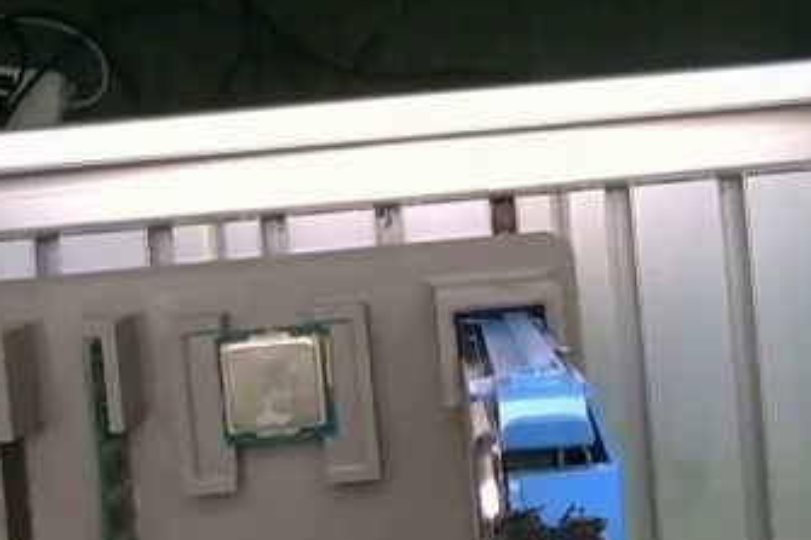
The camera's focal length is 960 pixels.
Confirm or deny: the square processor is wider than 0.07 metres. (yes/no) No
